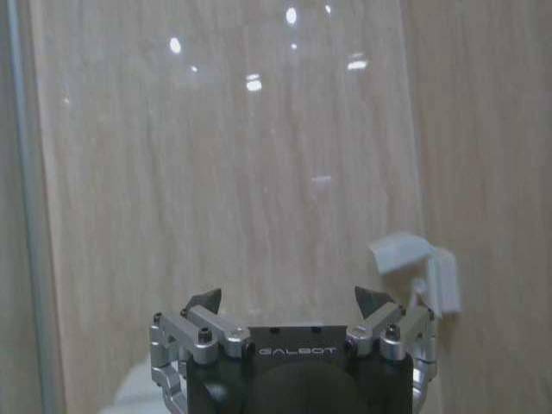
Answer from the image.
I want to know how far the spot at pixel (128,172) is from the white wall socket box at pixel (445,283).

Approximately 0.831 metres.

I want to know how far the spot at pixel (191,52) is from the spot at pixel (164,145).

Approximately 0.211 metres.

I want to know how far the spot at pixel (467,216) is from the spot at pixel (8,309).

Approximately 1.118 metres.

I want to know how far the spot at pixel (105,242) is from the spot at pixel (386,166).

Approximately 0.802 metres.

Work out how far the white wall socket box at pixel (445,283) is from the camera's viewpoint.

Approximately 0.561 metres.

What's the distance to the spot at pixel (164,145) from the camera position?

Approximately 0.791 metres.

